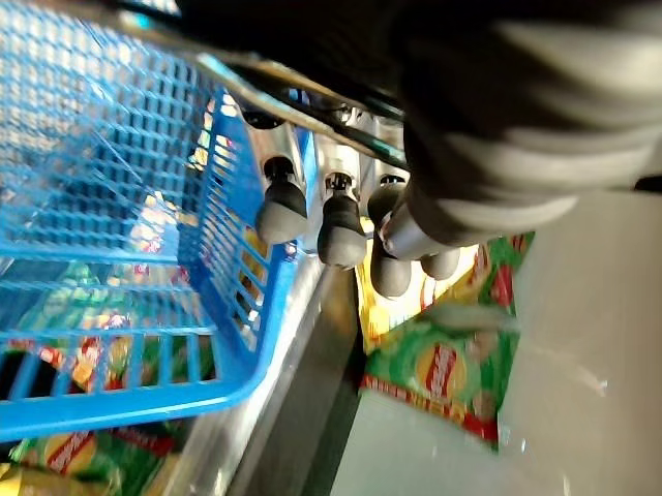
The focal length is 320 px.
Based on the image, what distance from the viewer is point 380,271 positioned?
123 millimetres

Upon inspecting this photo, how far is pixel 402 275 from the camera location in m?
0.121

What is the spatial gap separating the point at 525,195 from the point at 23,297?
381mm

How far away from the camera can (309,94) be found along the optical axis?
90 mm

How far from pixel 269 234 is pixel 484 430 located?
47.3 cm

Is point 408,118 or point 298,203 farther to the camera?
point 298,203

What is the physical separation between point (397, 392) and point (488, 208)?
19.21 inches

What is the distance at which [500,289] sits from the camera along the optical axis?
1.686 feet

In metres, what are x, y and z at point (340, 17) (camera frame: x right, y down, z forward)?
(0.001, -0.048, 0.062)

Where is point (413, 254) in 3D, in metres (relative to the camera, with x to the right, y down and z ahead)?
(0.025, -0.004, 0.108)

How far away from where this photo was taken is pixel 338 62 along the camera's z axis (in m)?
0.072

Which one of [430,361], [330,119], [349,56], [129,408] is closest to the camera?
[349,56]

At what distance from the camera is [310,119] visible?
9.3 cm

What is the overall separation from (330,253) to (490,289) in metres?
0.468

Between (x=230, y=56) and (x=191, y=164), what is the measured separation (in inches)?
11.31

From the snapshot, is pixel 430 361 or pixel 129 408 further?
pixel 430 361

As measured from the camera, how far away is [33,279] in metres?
0.292

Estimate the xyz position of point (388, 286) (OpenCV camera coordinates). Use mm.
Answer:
(19, 8, 123)

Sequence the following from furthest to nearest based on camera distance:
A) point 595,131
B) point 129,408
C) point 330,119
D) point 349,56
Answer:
point 129,408 > point 330,119 > point 349,56 > point 595,131

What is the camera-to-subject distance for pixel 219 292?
1.077 ft

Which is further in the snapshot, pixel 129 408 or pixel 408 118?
pixel 129 408

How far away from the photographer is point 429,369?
492mm

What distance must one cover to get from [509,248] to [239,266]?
0.438 meters
